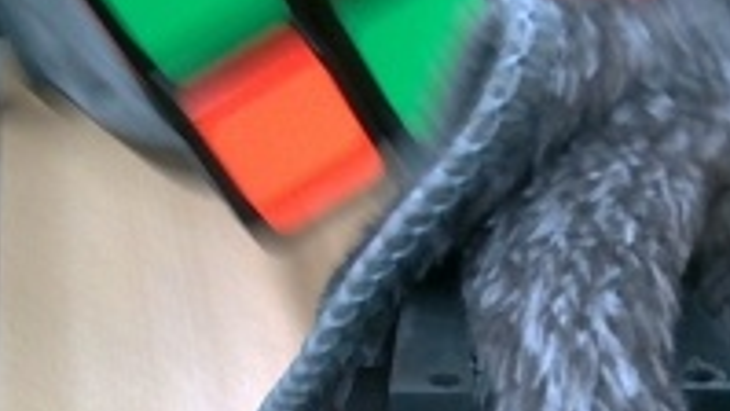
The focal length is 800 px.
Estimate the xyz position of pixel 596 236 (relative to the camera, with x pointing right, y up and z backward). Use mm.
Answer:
(23, -3, -78)

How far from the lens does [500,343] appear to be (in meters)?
0.074

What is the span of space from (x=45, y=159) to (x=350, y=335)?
8.43 inches

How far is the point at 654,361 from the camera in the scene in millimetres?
68

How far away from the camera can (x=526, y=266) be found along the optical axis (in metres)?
0.080

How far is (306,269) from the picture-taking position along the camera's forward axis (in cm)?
21.5

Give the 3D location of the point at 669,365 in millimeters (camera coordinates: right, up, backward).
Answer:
(28, -15, -70)

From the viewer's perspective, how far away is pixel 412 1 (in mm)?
109

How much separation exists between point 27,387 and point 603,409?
0.598ft

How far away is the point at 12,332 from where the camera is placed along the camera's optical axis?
0.226 m

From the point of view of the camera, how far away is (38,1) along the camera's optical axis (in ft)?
0.324

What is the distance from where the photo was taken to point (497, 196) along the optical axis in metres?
0.089

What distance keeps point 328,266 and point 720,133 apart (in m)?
0.141

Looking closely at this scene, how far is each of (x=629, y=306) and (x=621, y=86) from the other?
29 mm

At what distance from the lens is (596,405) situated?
0.065 meters

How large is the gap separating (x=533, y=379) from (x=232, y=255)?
6.50 inches

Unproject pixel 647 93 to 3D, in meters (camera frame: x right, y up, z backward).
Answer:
(0.033, 0.013, -0.090)
